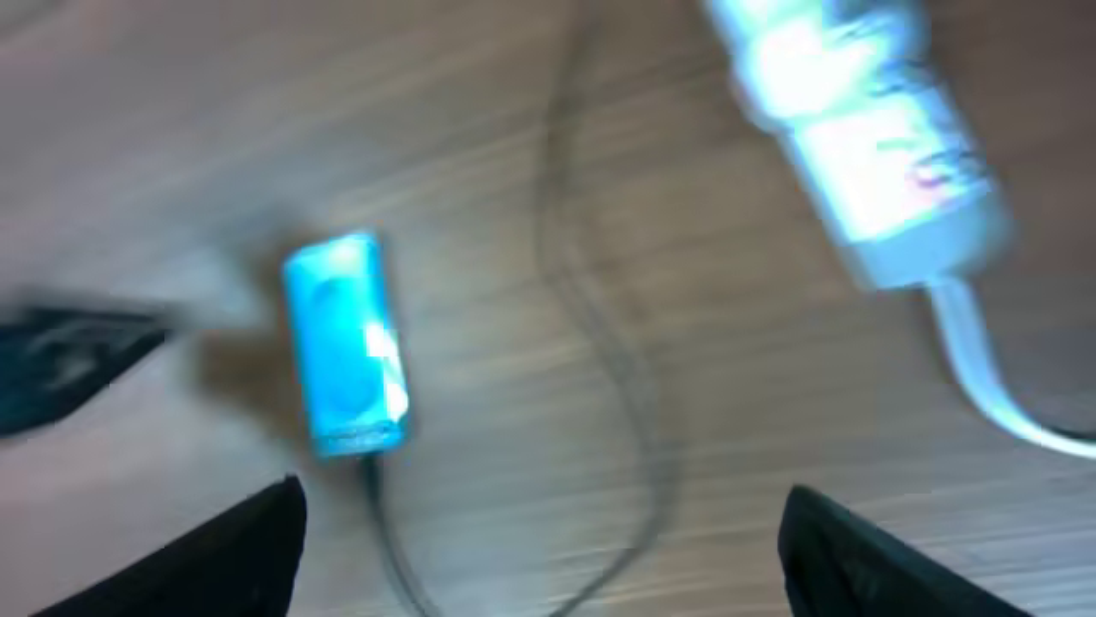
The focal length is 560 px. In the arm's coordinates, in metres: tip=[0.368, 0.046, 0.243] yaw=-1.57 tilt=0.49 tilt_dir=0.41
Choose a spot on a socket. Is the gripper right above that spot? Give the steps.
Socket: at (865, 119)
Where the gripper would land: (630, 370)
Offset right in the picture: about 0.124 m
Offset up in the picture: about 0.137 m
Picture right, in the arm's axes = (cos(yaw), sin(yaw)) = (cos(-1.57), sin(-1.57)) = (0.001, -1.000)
Picture up, in the arm's axes = (-sin(yaw), cos(yaw)) = (1.000, 0.001)
Move = offset right * picture right + offset up * picture up = 0.124 * (0.001, -1.000) + 0.137 * (1.000, 0.001) = (0.137, -0.124) m
Target = tip + move = (0.368, 0.046) + (0.137, -0.124) = (0.505, -0.078) m
Distance to move = sqrt(0.137^2 + (-0.124)^2) = 0.185 m
Lined up (within 0.02 m)? 0.185 >= 0.02, so no
